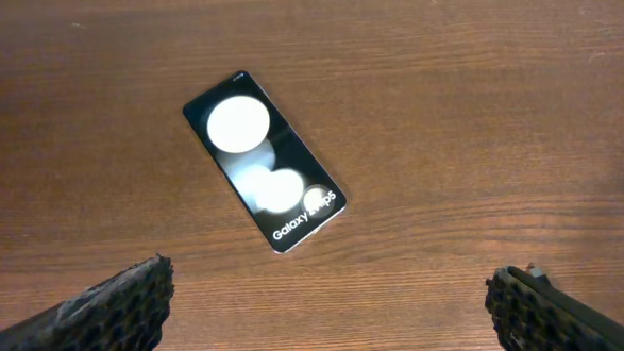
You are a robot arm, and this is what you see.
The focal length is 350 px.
need to line the fingers up with the phone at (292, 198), which way, left or right?

left

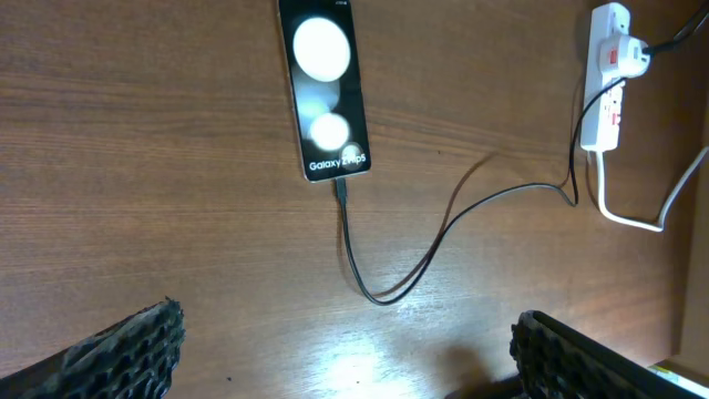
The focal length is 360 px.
need to line the fingers up with the phone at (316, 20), which way, left or right?

left

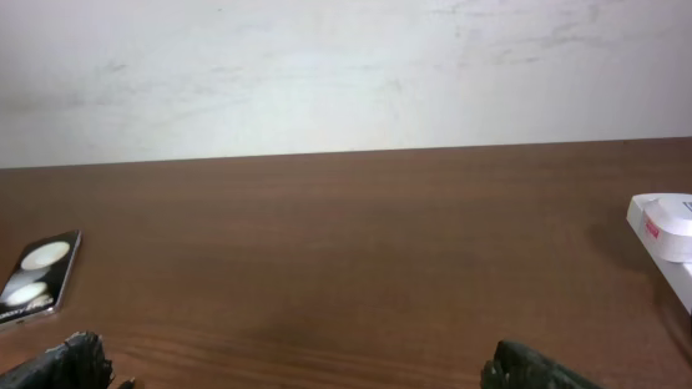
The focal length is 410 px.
need to line the fingers up with the phone, which way, left or right?

left

